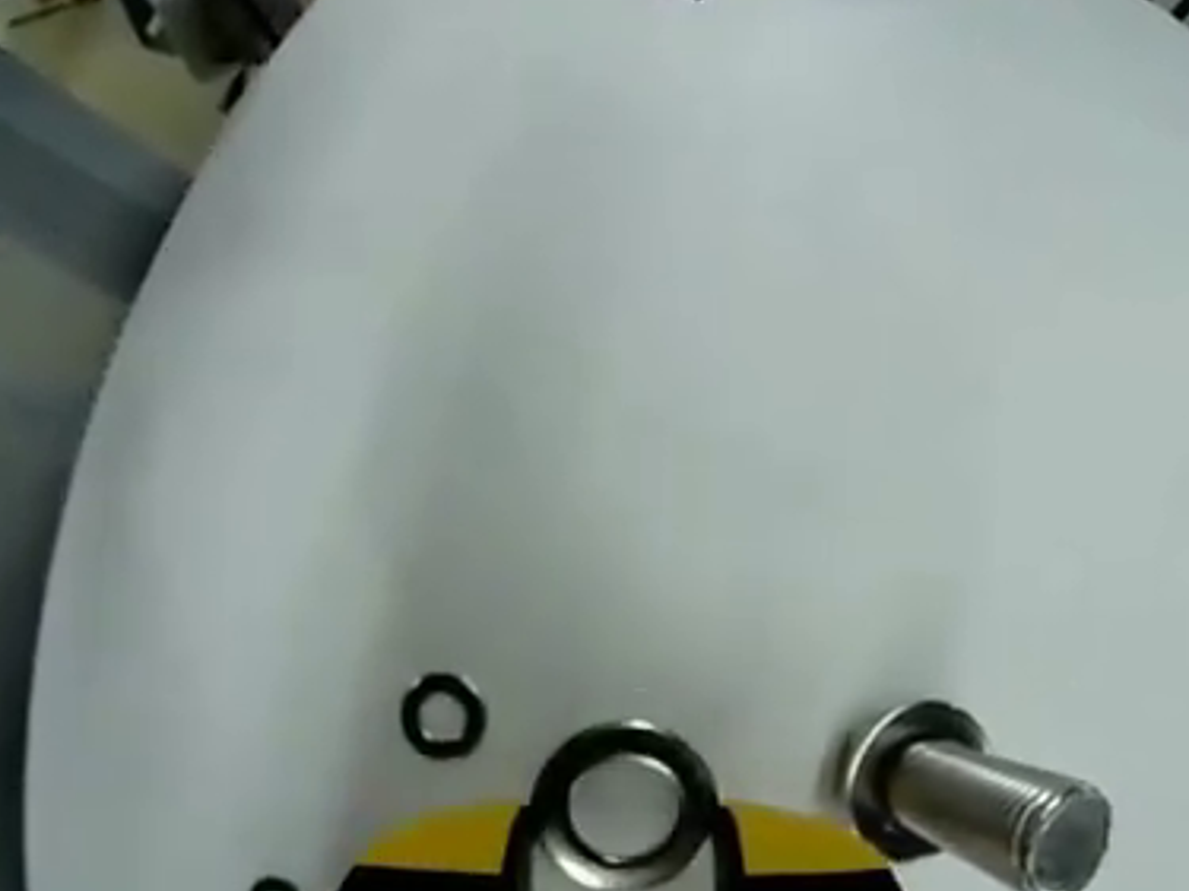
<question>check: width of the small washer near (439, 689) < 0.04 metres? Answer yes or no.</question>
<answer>yes</answer>
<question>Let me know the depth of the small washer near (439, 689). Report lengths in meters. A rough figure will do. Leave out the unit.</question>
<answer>0.14</answer>
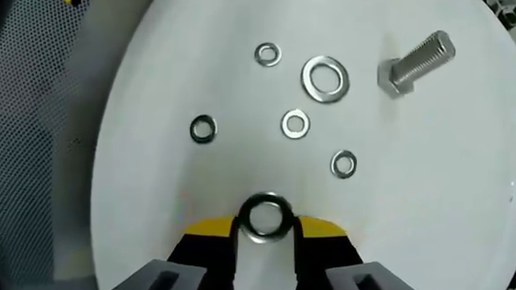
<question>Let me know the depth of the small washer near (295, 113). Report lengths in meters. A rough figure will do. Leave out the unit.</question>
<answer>0.13</answer>
